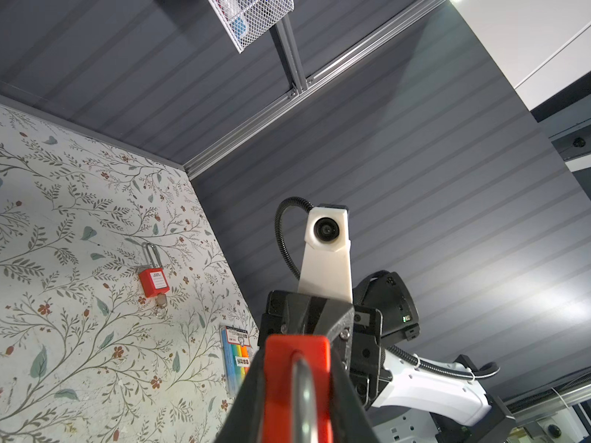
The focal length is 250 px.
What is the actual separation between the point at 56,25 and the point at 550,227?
1088 millimetres

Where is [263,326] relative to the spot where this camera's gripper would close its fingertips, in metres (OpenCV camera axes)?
(-0.026, 0.035, 0.124)

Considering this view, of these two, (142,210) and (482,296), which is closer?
(142,210)

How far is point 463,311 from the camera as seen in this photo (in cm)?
68.5

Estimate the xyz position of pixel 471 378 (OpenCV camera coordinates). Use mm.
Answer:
(255, 213, 363)

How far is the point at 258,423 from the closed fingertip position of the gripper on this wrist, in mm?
36

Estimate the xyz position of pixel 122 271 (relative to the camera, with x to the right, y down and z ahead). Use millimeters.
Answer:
(-299, 80, 424)

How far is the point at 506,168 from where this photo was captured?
2.204 ft

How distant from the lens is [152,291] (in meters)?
0.439

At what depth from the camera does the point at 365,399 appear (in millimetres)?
182

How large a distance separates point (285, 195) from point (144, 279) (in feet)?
1.509

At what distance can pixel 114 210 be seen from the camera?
0.472 meters

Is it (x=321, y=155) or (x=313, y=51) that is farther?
(x=321, y=155)

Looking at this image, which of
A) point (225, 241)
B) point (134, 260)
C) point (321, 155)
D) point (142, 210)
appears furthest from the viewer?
point (225, 241)

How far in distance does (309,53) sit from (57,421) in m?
0.800

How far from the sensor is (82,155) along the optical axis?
1.517ft

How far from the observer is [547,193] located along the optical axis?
2.136 feet

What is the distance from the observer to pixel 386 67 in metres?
0.745

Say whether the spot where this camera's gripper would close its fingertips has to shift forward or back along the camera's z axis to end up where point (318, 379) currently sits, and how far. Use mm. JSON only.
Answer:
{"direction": "back", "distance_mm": 20}

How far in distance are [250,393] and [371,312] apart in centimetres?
16.7

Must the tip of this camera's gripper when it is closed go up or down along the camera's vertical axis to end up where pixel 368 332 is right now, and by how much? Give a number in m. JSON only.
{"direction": "down", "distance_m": 0.036}

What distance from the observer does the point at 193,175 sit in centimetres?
85.1

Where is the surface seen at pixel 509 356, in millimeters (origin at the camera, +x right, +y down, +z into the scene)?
(566, 333, 661)

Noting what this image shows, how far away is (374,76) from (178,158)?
65.4 cm

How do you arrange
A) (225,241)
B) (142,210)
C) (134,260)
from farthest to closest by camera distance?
(225,241) > (142,210) > (134,260)

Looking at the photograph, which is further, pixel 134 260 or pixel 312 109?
pixel 312 109

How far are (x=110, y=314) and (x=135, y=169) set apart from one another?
0.341 m
